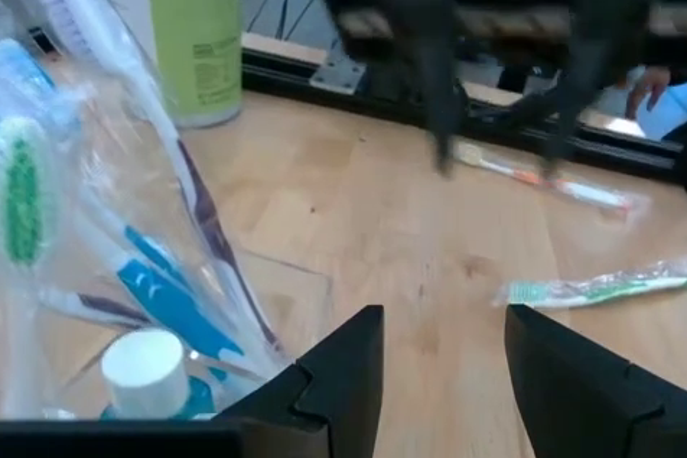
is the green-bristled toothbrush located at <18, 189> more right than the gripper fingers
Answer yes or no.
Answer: No
